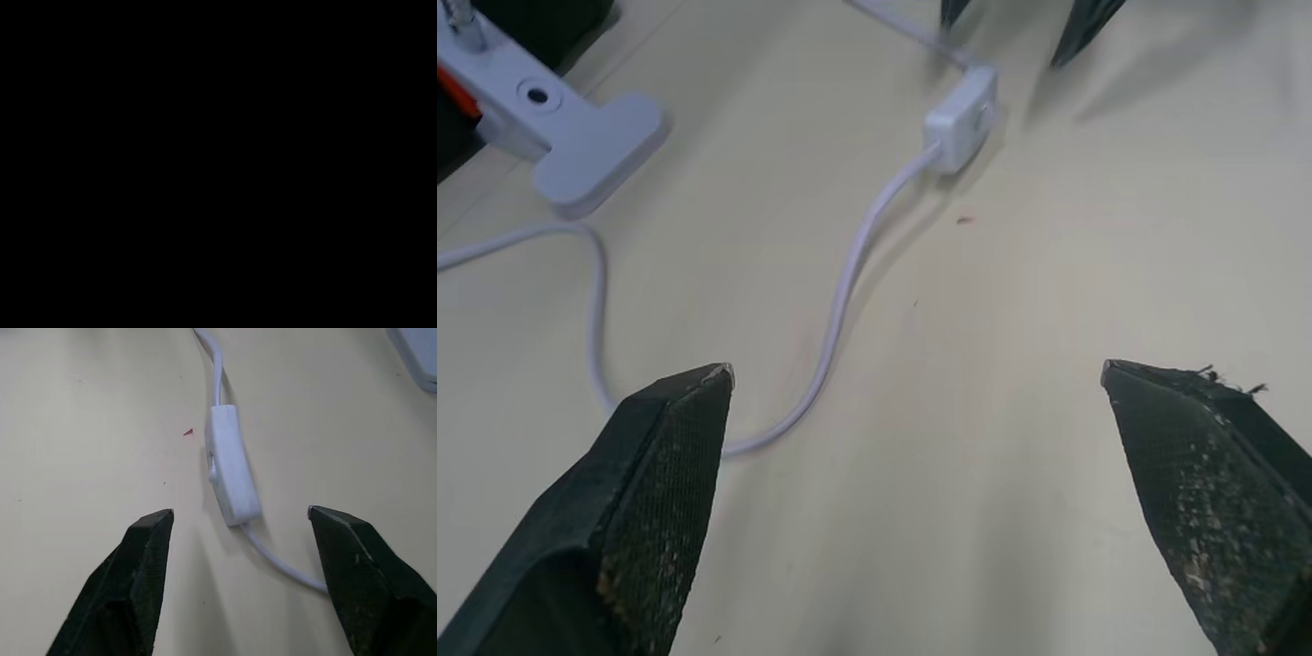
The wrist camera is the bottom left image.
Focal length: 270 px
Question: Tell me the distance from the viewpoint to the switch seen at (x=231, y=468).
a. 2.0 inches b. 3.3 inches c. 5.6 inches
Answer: c. 5.6 inches

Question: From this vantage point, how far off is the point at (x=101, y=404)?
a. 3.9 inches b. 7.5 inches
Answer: b. 7.5 inches

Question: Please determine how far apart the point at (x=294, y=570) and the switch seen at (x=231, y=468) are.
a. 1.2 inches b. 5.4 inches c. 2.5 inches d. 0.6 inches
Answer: c. 2.5 inches

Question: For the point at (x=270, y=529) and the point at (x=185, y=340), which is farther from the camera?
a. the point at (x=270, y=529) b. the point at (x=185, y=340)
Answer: b. the point at (x=185, y=340)

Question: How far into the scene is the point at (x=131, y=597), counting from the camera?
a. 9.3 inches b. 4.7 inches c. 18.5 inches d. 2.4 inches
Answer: d. 2.4 inches

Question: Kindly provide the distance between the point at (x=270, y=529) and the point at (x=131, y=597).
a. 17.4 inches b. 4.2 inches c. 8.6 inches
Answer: b. 4.2 inches

